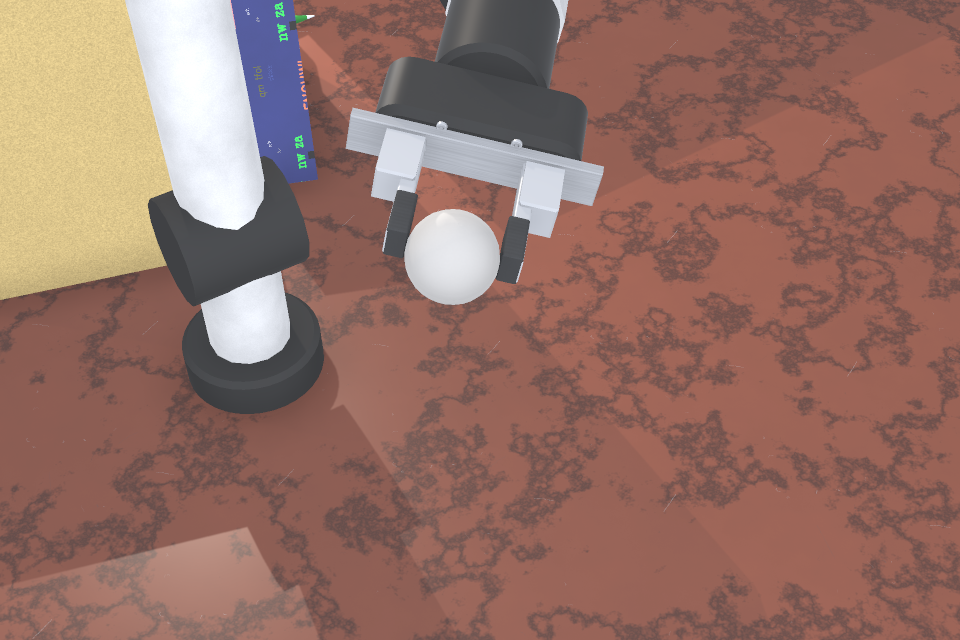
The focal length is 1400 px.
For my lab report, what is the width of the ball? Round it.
4 cm

